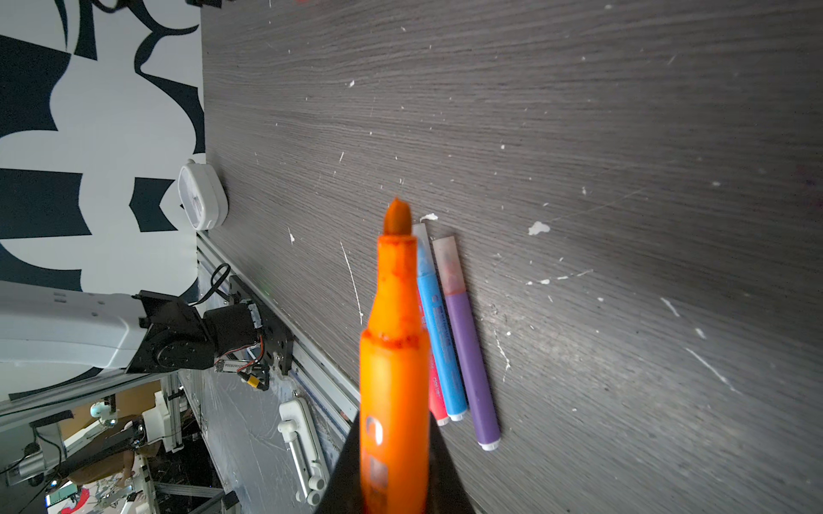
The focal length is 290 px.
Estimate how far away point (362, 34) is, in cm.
23.5
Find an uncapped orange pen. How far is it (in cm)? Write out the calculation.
Position in the image: (395, 333)
Edges: (360, 355), (428, 356)
Size in pixels = √((428 − 360)² + (356 − 355)²) = 68 px
Real size ≈ 1.4 cm
Depth = focal length × real size / size in pixels = 290 × 1.4 / 68 = 6.0 cm
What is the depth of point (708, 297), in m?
0.121
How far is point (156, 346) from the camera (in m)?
0.327
